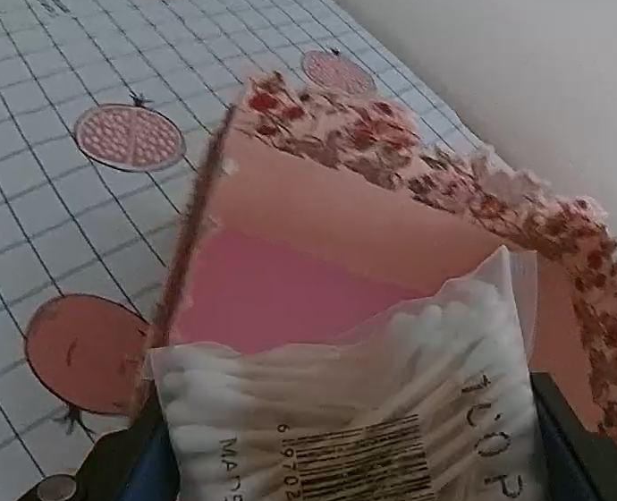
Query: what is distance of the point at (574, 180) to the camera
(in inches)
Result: 20.3
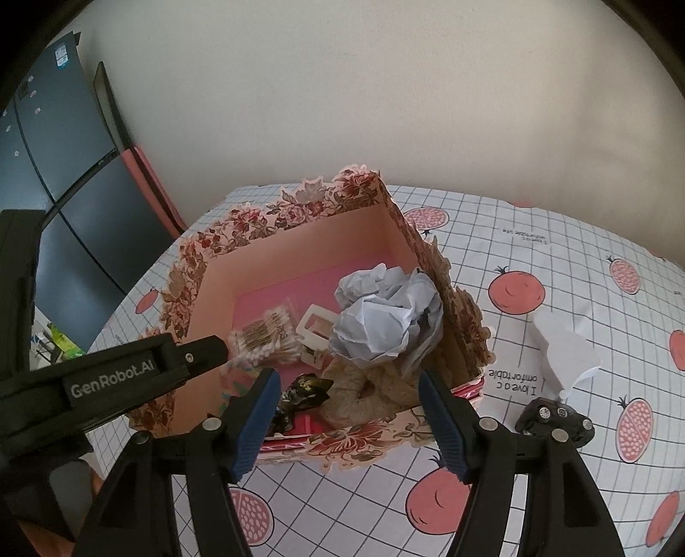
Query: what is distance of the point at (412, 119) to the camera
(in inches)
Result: 15.0
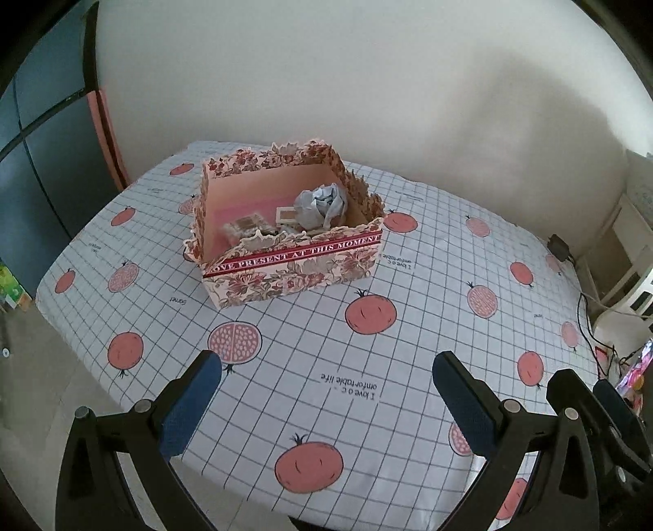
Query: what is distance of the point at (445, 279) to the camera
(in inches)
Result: 14.5
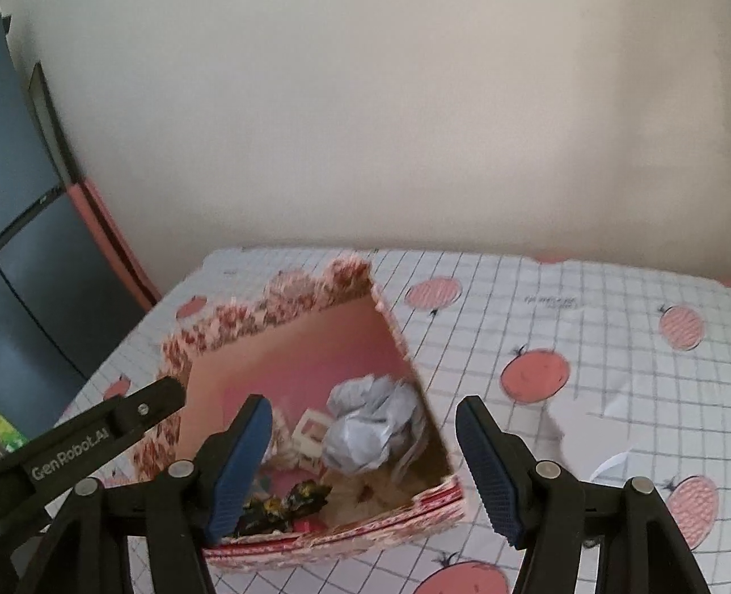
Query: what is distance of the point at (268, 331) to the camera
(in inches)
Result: 14.0
